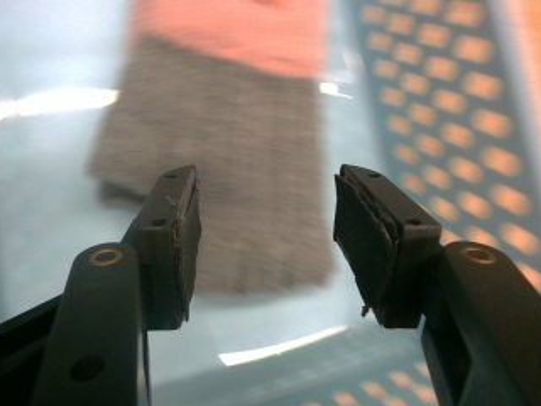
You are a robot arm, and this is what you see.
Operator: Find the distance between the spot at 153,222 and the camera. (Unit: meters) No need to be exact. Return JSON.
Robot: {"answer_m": 0.08}
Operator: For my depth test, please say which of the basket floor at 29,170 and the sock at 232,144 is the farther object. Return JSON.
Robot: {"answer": "sock"}
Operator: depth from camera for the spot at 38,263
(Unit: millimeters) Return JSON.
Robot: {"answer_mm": 154}
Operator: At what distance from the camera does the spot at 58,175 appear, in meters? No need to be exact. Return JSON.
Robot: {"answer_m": 0.16}
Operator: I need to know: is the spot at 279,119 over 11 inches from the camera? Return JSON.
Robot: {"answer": false}
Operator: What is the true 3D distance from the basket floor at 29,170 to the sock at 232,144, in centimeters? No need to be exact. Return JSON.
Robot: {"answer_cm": 10}
